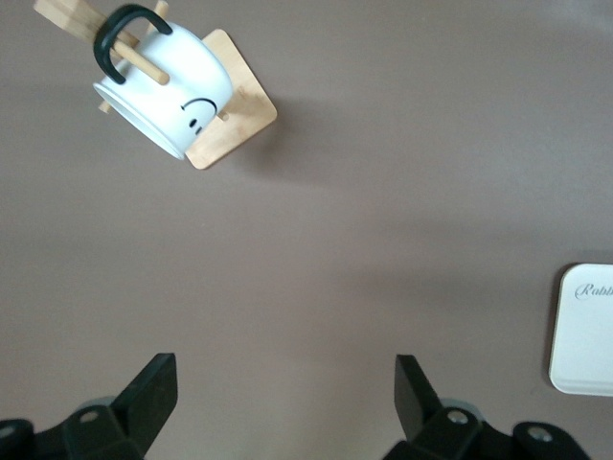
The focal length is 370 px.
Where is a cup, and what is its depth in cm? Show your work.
Location: (170, 112)
Endpoints: (123, 116), (190, 31)
Span in the image = sqrt((190 - 123)**2 + (116 - 31)**2) = 108 px
Physical span ~ 9.8 cm
Distance = focal length * physical span / span in the image = 370 * 9.8 / 108 = 33.6 cm
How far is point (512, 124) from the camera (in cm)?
56.7
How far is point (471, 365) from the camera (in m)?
0.625
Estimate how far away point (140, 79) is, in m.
0.296
